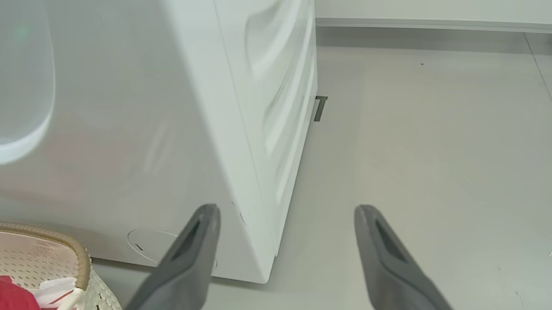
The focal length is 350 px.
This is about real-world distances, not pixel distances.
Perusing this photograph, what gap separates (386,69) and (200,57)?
0.716 metres

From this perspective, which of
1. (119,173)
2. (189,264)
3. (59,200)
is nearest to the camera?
(189,264)

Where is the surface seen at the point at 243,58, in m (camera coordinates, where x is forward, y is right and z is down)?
(0.321, -0.031, -0.085)

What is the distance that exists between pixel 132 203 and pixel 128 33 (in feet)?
0.650

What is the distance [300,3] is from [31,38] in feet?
1.292

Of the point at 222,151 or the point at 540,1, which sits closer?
the point at 222,151

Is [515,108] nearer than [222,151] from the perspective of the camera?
No

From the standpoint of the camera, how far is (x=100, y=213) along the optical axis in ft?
1.274

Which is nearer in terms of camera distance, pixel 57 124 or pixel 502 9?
pixel 57 124

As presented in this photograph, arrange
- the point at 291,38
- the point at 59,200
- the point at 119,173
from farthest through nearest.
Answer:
the point at 291,38 > the point at 59,200 > the point at 119,173

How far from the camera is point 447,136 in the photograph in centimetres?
68.2

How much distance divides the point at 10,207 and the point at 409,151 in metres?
0.644

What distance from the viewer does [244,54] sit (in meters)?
0.324

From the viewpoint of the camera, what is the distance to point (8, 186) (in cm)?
38.4

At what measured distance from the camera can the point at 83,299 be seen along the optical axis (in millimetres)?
329

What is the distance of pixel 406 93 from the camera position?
31.18 inches

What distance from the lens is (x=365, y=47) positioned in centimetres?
95.1

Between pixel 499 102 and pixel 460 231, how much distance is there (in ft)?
1.175

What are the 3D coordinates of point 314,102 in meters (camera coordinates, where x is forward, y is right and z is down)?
(0.798, 0.083, -0.117)

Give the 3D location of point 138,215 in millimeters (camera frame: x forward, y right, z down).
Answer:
(375, -156, 67)

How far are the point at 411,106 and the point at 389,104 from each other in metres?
0.047

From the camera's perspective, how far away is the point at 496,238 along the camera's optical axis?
1.667 ft

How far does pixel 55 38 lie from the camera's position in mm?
229
